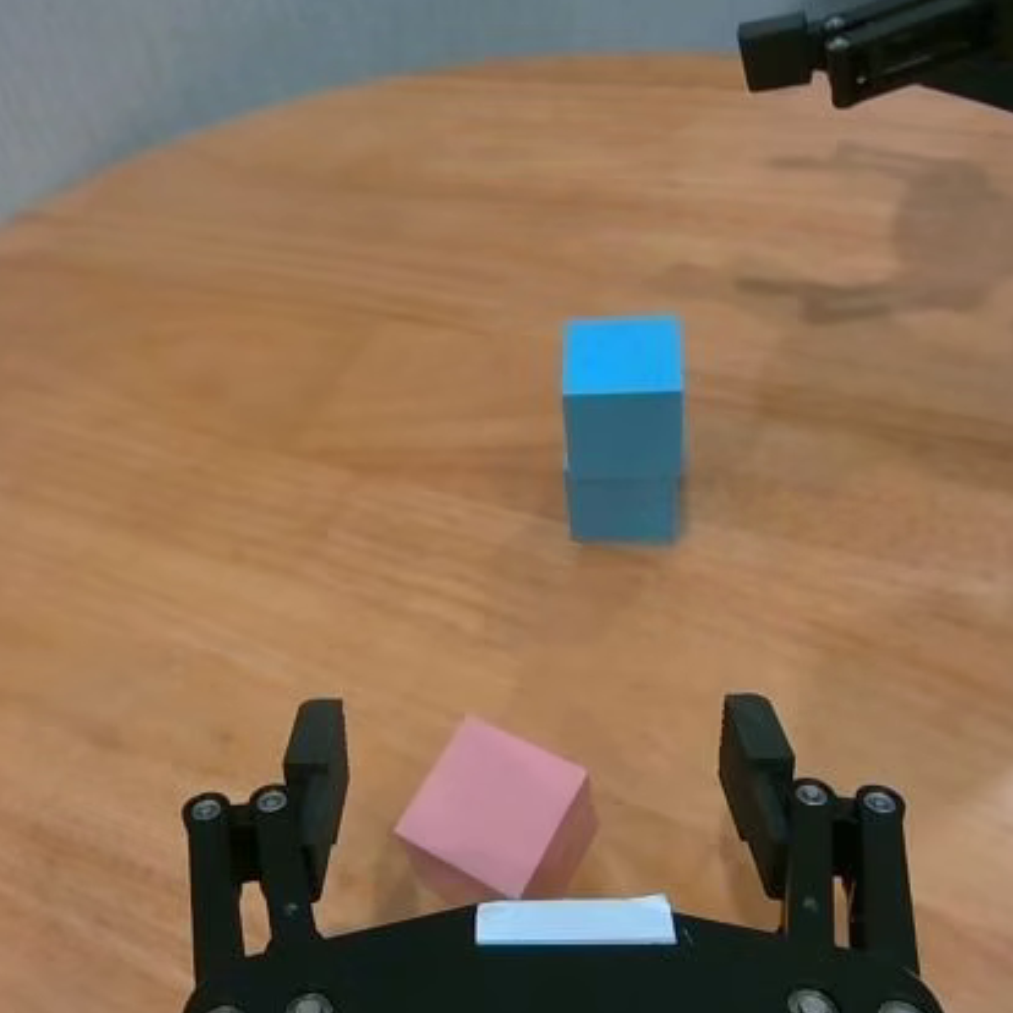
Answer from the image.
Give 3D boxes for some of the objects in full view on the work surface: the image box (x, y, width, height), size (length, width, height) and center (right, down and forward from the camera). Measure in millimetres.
- pink cube: [396, 717, 201, 183], [32, 32, 31], [-1, 73, 210] mm

